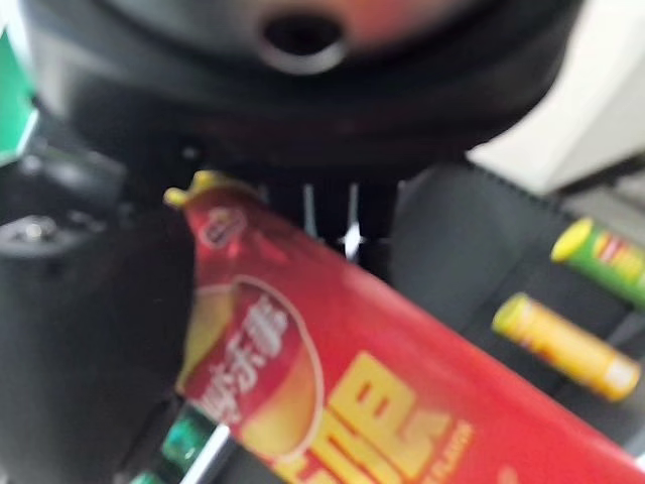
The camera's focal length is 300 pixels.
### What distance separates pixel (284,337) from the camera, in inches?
About 2.9 in.

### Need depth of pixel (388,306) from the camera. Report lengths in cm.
About 7.8 cm.

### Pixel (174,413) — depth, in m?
About 0.083 m.

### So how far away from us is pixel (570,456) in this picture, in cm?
About 6.6 cm.

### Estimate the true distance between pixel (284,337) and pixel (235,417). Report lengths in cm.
About 2.5 cm.

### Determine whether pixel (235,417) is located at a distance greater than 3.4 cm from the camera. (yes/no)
Yes.

